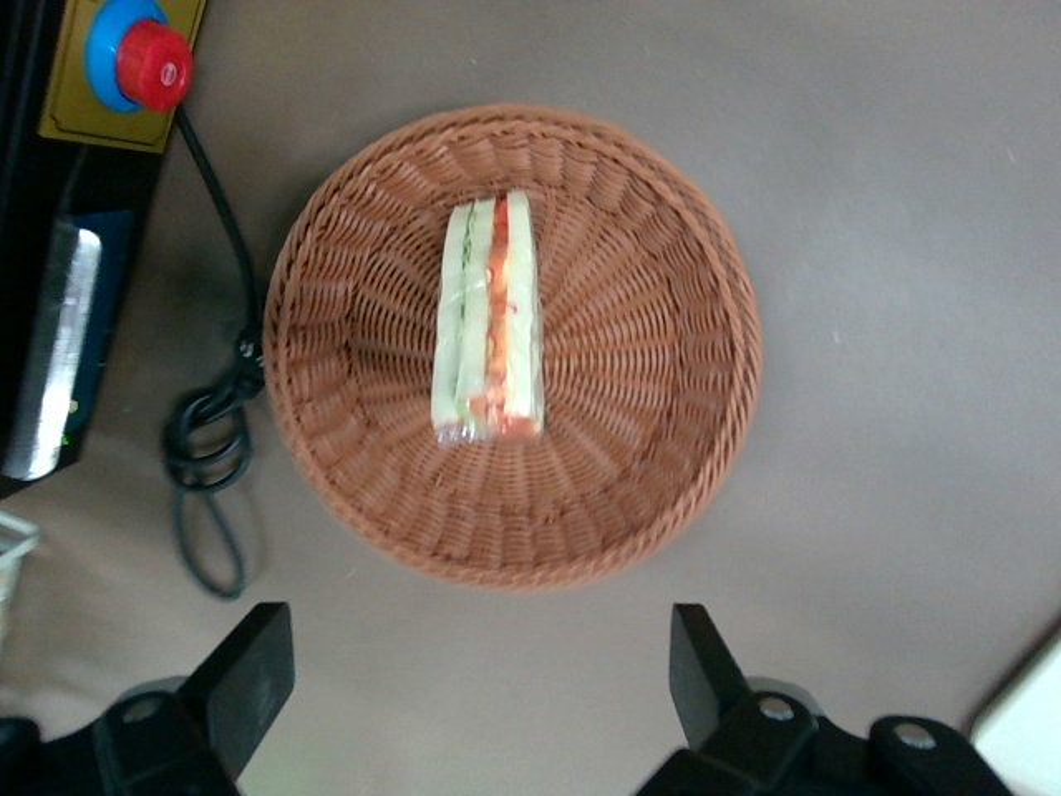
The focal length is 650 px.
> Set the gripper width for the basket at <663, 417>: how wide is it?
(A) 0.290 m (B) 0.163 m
A
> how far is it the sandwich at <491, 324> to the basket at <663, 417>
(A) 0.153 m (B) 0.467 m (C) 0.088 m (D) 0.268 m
A
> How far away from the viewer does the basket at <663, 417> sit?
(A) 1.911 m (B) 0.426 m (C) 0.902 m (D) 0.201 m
B
